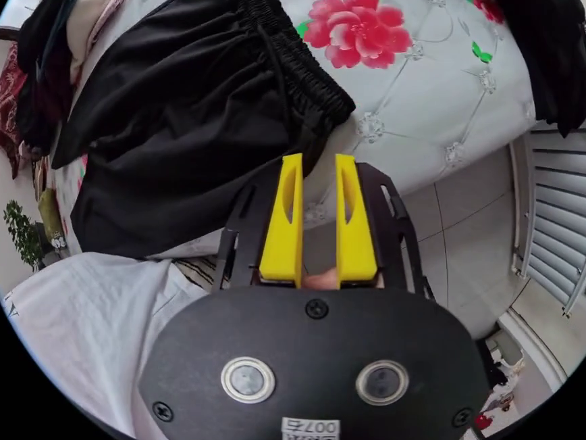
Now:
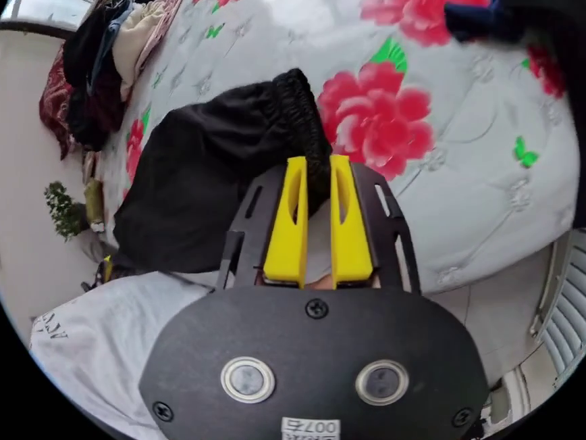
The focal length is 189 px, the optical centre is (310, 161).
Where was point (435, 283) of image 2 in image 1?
[443, 160]
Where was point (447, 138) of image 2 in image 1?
[420, 39]
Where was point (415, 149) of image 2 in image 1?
[399, 45]
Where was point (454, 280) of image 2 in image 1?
[458, 157]
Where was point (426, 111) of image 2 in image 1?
[401, 21]
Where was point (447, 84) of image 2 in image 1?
[413, 5]
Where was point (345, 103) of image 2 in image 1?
[334, 15]
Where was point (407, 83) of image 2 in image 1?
[382, 3]
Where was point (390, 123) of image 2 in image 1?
[375, 28]
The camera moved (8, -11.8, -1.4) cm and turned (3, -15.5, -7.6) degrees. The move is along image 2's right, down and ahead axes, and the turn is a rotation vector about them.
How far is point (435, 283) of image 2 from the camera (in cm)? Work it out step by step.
In image 1: (443, 160)
Lens distortion: too large to triangulate
Depth by eye ~ 18.5 cm
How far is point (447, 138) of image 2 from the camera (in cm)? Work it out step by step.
In image 1: (420, 39)
Lens distortion: too large to triangulate
Depth by eye ~ 18.7 cm
